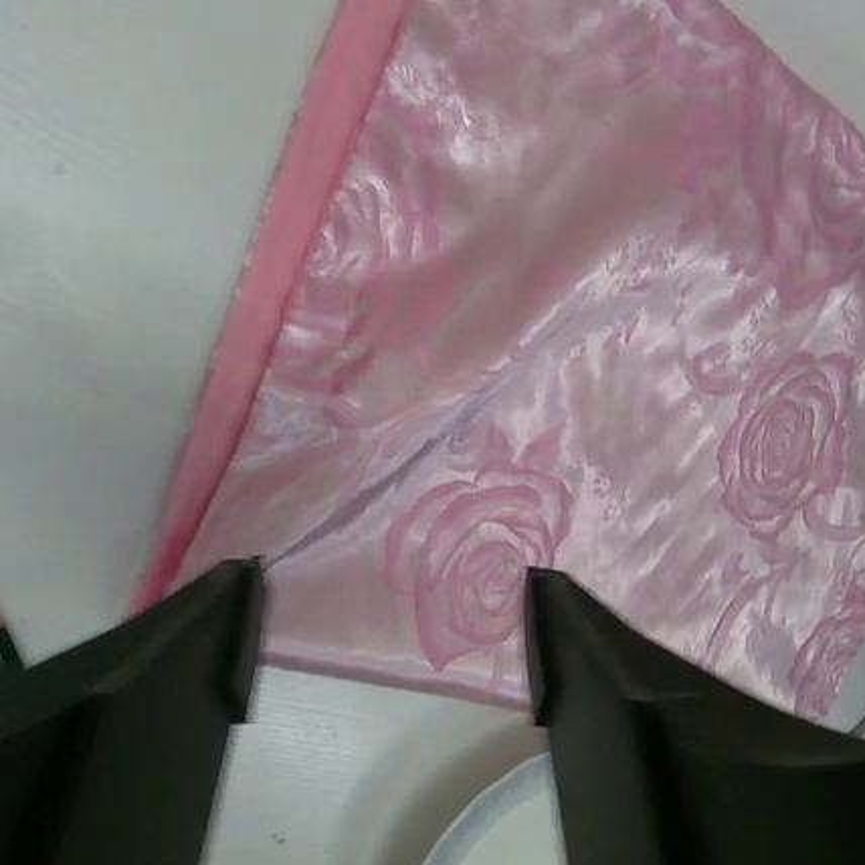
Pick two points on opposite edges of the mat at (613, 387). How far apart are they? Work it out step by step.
True span ≈ 38.5 cm
Opposite edges: (485, 697), (759, 39)
Span in pixels = sqrt((759 - 485)^2 + (697 - 39)^2) = 713 px
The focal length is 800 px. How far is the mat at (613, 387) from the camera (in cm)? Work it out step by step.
Depth = focal length * true span / span in pixels = 800 * 38.5 / 713 = 43.2 cm
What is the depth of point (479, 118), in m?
0.359
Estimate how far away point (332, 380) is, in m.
0.341
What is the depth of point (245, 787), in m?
0.383
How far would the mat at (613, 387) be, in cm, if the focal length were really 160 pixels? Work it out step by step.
Depth = focal length * true span / span in pixels = 160 * 38.5 / 713 = 8.6 cm
